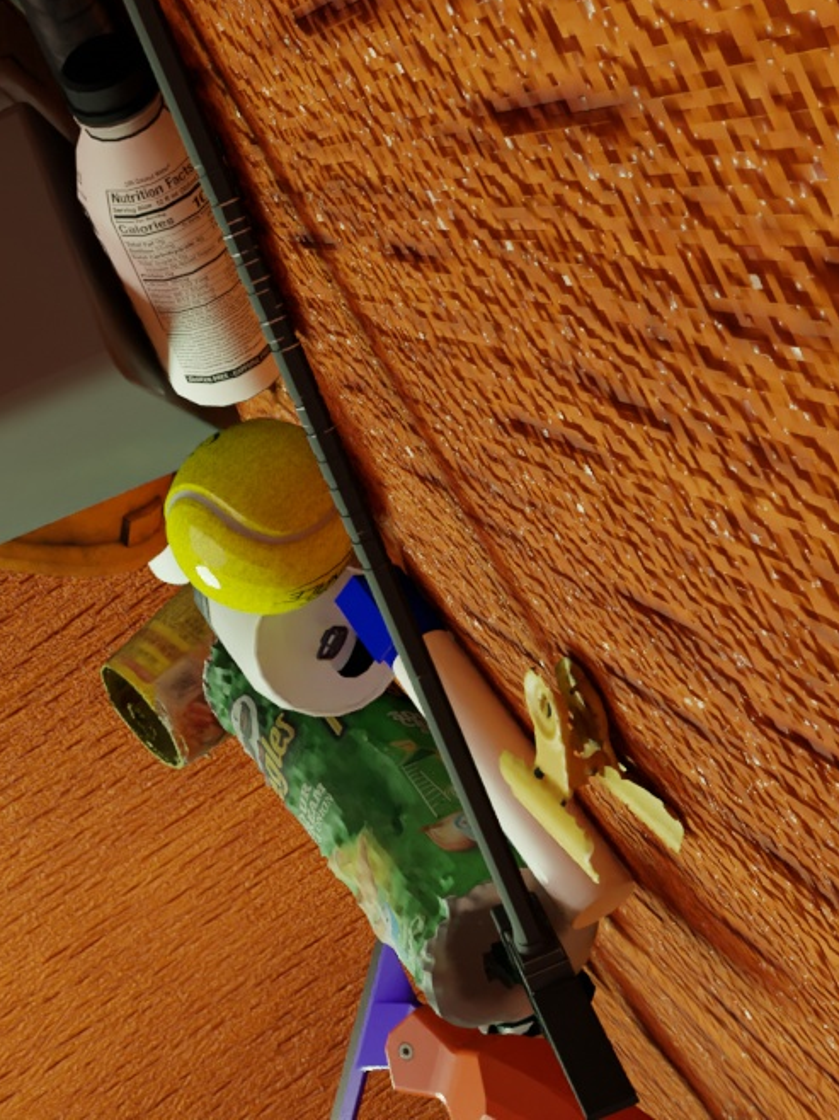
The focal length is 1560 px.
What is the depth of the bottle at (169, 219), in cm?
43.5
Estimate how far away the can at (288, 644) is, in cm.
60.7
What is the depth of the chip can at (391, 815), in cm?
63.3
